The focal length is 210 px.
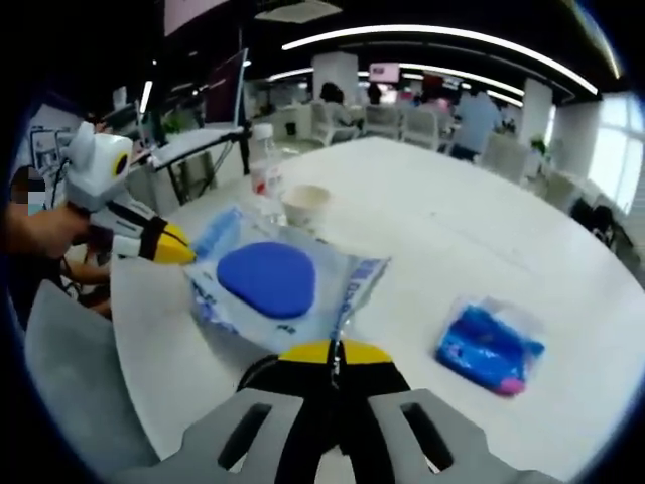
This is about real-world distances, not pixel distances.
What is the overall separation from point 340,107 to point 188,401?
2.72m

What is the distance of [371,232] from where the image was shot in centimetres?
36.3

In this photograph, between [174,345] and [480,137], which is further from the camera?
[480,137]

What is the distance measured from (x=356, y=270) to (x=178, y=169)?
1972 millimetres

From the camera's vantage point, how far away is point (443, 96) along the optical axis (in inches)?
85.05

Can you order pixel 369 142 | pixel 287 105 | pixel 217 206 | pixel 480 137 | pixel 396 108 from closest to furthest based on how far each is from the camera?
pixel 217 206, pixel 369 142, pixel 480 137, pixel 396 108, pixel 287 105

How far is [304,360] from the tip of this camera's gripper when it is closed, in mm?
50

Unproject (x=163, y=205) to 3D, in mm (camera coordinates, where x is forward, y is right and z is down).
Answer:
(1290, -1335, -320)

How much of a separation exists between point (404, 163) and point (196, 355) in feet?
2.44

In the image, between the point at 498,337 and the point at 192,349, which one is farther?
the point at 192,349

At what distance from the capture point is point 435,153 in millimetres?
815

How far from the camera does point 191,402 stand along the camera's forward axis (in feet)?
0.47

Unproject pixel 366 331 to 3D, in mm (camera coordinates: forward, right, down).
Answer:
(224, 39, 96)

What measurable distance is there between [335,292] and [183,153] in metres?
0.52

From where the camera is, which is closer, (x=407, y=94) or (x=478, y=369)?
(x=478, y=369)

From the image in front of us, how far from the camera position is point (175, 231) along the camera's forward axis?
0.640ft

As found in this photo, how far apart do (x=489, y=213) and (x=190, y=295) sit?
2.108 feet

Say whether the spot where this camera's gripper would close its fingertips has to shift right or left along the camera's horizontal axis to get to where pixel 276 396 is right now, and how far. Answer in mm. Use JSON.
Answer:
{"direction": "left", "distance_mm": 30}

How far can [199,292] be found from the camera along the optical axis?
0.17 meters

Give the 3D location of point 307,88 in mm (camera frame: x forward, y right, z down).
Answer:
(4187, -584, -3862)

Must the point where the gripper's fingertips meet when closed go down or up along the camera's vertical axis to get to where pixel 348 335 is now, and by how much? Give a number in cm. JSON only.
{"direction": "down", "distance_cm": 4.4}

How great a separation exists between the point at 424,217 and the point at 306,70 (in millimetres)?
5620

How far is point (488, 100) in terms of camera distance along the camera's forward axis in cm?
145.0

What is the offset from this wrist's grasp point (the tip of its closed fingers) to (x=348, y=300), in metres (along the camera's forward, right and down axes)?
(0.012, 0.000, -0.018)

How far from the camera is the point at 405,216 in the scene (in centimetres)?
40.3

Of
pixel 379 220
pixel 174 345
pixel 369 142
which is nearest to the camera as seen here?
pixel 174 345

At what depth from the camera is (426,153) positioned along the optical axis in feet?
2.62
